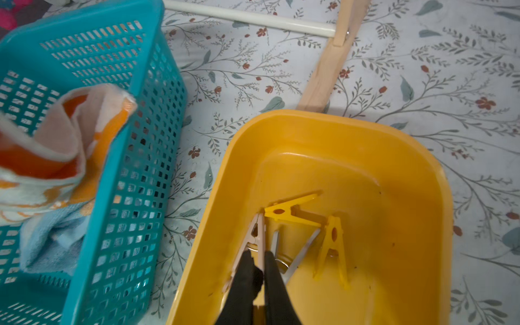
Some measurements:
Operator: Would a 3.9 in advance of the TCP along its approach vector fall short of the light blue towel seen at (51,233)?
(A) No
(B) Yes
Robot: A
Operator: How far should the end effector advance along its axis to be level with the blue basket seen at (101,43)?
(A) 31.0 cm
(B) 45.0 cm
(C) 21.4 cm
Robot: C
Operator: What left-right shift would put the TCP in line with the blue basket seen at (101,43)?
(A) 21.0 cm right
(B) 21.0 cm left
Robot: B
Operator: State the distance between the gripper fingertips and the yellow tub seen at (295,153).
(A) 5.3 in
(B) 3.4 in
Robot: A
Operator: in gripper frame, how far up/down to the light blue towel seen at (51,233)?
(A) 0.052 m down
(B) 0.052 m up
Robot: A
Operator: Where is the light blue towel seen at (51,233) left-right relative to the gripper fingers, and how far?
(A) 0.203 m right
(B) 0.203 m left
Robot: B
